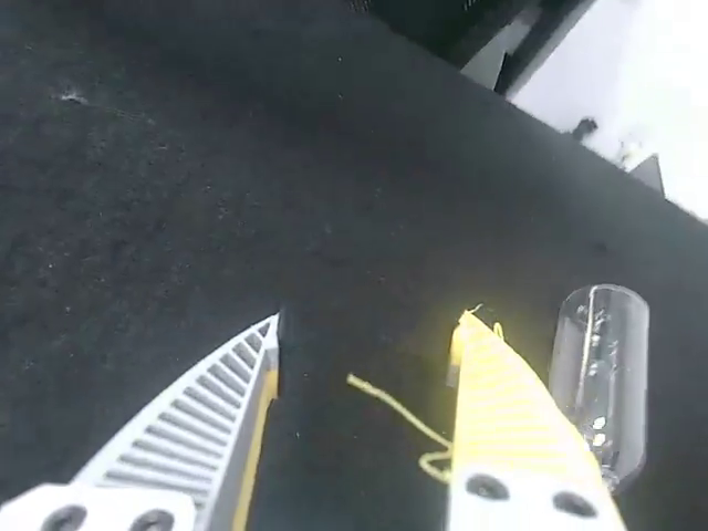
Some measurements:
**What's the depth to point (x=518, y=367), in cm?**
roughly 11.0cm

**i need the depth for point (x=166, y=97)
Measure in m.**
roughly 0.261m

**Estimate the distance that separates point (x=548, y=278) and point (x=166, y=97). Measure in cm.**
roughly 23.7cm

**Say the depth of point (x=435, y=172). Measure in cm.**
roughly 31.5cm

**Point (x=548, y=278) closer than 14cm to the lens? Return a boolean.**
false

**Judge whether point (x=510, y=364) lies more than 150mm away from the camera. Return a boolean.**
false

